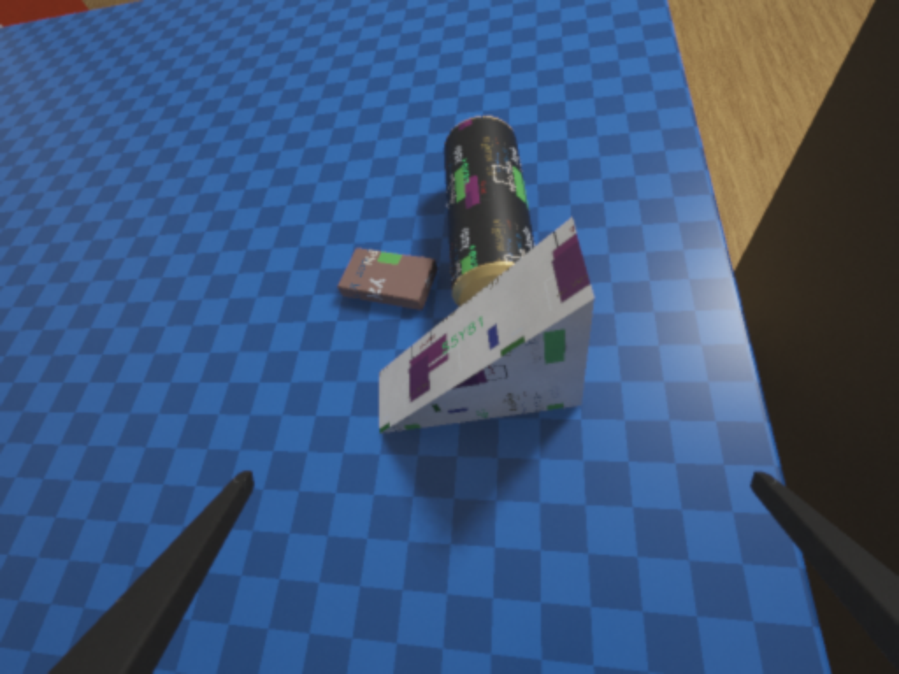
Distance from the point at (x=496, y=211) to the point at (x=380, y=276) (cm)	9.2
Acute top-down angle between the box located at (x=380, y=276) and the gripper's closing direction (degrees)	18
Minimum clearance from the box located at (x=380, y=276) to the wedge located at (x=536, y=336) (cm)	4.0
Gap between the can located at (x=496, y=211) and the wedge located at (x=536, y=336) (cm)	2.2
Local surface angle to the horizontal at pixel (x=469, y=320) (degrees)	43
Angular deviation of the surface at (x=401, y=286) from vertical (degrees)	89
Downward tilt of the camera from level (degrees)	59
